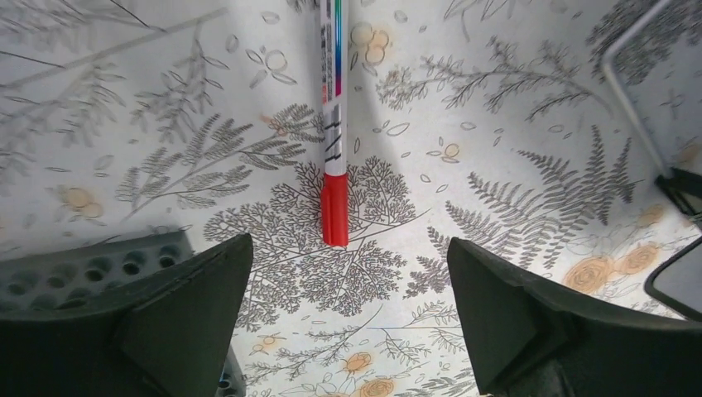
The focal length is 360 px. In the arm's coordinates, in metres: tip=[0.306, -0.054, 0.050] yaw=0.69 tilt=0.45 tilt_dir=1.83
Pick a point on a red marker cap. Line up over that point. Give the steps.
Red marker cap: pixel (334, 192)
Spot straight below the gripper: (336, 213)
Offset right in the image ~ 0.000 m
Offset up in the image ~ 0.012 m
Image right, in the arm's axes = (cos(yaw), sin(yaw)) = (cos(0.69), sin(0.69)) = (0.771, 0.637)
Image up, in the arm's axes = (-sin(yaw), cos(yaw)) = (-0.637, 0.771)
Move = offset right * image right + offset up * image up = 0.000 * (0.771, 0.637) + 0.012 * (-0.637, 0.771) = (-0.008, 0.009) m
New position = tip + move = (0.306, -0.054) + (-0.008, 0.009) = (0.298, -0.045) m
Length of the move = sqrt((-0.008)**2 + 0.009**2) = 0.012 m
Lined up already (within 0.02 m)? 0.012 < 0.02, so yes
